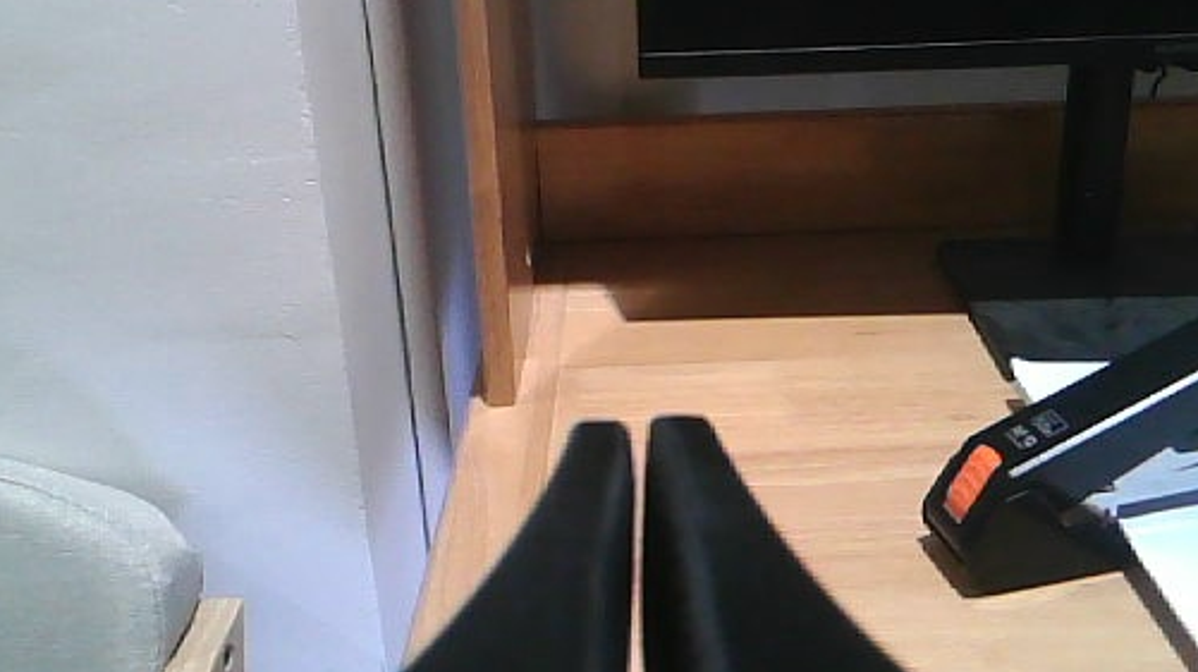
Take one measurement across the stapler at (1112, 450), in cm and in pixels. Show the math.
Actual span ≈ 5.9 cm
Opposite edges: (1077, 382), (1146, 514)
Span in the image = √((1146 − 1077)² + (514 − 382)²) = 149 px
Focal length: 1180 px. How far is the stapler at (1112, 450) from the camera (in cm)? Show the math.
Distance = focal length × actual span / span in the image = 1180 × 5.9 / 149 = 46.7 cm
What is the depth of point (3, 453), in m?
0.595
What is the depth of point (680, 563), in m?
0.087
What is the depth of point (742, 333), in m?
0.659
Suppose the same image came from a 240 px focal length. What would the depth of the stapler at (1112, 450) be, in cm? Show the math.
Distance = focal length × actual span / span in the image = 240 × 5.9 / 149 = 9.5 cm
